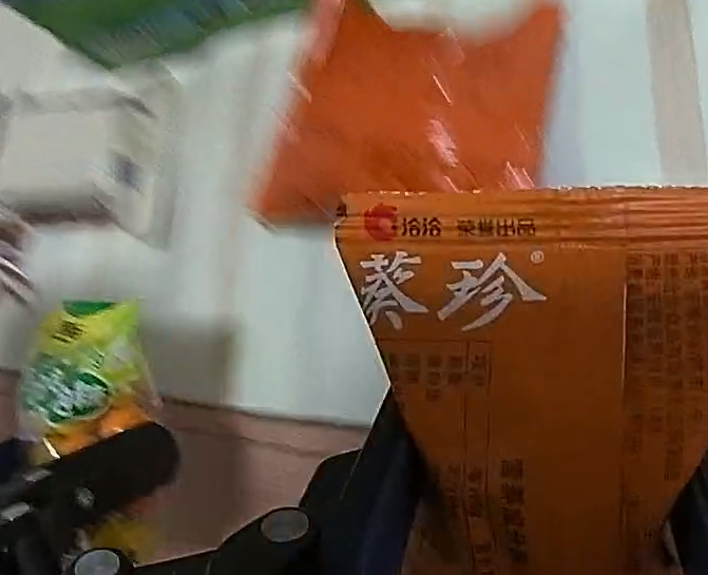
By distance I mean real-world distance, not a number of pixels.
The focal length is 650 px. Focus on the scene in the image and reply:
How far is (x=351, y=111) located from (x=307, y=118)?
1.7 cm

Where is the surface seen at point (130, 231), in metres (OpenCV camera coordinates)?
(-0.102, -0.022, 0.283)

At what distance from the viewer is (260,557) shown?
0.077m

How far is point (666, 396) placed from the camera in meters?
0.076

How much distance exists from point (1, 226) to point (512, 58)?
0.304 meters

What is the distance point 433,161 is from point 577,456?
0.122 m

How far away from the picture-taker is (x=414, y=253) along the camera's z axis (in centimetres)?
7.8

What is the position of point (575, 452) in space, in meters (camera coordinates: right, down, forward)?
(0.029, 0.023, 0.085)

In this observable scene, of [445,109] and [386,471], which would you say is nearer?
[386,471]

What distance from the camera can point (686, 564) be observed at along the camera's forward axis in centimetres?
8.1

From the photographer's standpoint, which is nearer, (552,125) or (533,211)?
(533,211)

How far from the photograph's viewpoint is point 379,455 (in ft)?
0.312

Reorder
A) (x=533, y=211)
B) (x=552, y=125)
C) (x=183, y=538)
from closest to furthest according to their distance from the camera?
(x=533, y=211), (x=552, y=125), (x=183, y=538)

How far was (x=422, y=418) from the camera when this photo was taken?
0.297ft

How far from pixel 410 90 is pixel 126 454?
0.141 meters

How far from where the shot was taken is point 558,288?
7.4 cm

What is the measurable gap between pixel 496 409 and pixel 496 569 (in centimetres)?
3.6

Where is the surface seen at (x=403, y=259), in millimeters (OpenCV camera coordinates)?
(6, -3, 79)

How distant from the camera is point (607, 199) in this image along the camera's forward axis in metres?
0.070

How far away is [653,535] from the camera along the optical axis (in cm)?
8.9

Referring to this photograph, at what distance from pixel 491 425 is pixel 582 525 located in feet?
0.079

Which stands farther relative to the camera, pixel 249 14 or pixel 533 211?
pixel 249 14

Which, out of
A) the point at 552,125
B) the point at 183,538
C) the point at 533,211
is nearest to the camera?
the point at 533,211
